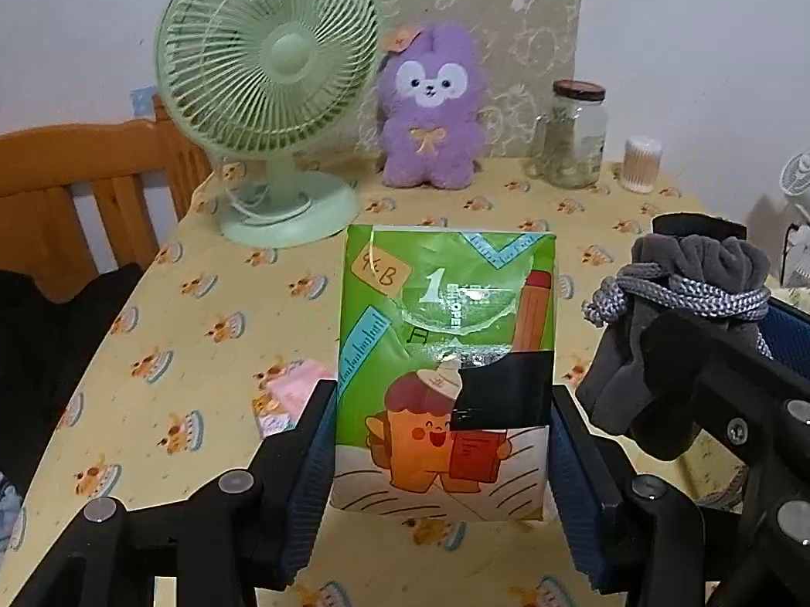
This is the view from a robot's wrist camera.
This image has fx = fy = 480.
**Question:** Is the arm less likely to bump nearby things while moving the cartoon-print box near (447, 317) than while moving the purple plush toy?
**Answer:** yes

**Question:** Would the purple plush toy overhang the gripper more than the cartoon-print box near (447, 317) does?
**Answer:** yes

